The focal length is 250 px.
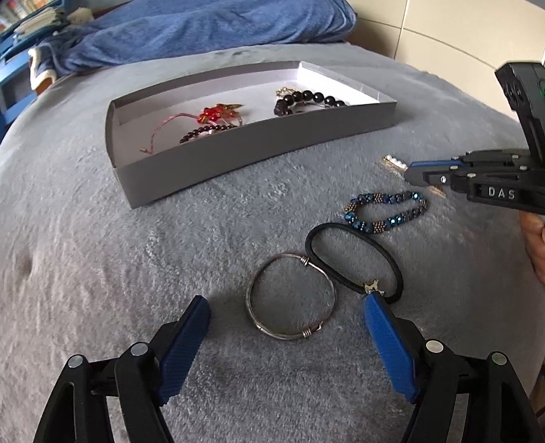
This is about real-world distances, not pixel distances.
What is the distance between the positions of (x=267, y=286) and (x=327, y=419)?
7.1cm

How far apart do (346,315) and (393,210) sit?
9.0 cm

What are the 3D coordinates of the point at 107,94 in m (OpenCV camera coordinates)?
(-0.339, -0.260, 0.374)

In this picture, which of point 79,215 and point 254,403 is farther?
point 79,215

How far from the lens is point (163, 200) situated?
0.534 ft

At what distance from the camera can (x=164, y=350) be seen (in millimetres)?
68

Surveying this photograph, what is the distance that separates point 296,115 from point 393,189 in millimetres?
95

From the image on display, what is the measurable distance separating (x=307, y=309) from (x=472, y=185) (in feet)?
0.457

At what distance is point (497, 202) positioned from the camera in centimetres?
11.2

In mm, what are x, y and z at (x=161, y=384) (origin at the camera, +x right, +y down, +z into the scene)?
(-35, 48, 58)

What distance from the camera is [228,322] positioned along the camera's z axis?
0.107 meters

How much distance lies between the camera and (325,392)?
84mm

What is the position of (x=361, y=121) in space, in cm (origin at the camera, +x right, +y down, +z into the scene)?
(8.8, -10.3, 22.5)

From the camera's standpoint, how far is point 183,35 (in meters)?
0.683

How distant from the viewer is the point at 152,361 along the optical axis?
64 millimetres

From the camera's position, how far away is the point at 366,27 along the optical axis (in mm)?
1267

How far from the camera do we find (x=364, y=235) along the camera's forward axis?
14.2 centimetres

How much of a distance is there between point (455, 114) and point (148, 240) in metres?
0.546

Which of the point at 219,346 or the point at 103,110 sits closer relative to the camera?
the point at 219,346

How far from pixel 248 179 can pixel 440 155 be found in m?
0.221

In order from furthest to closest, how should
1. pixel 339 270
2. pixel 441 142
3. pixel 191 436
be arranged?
pixel 441 142, pixel 339 270, pixel 191 436

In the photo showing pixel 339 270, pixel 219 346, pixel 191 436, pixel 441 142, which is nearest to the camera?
pixel 191 436

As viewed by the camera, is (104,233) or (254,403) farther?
(104,233)
